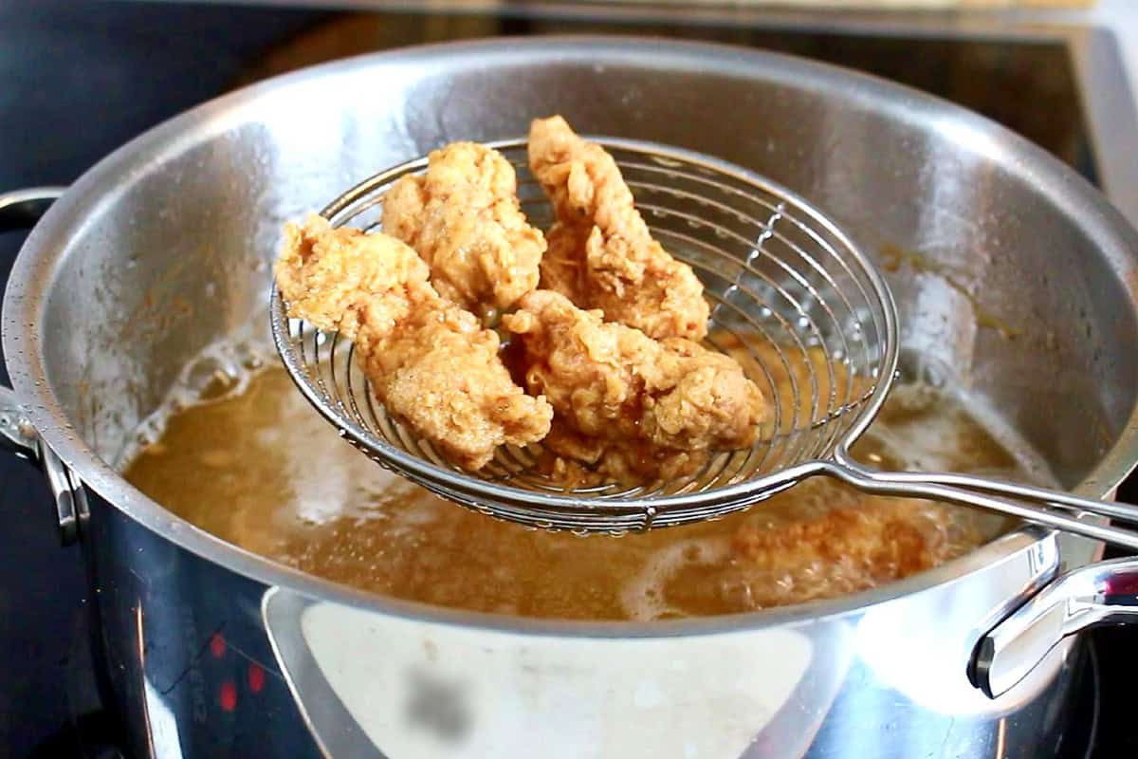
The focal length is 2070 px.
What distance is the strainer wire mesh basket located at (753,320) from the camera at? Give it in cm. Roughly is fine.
~53cm
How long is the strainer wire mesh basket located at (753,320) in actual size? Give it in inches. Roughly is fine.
~6in
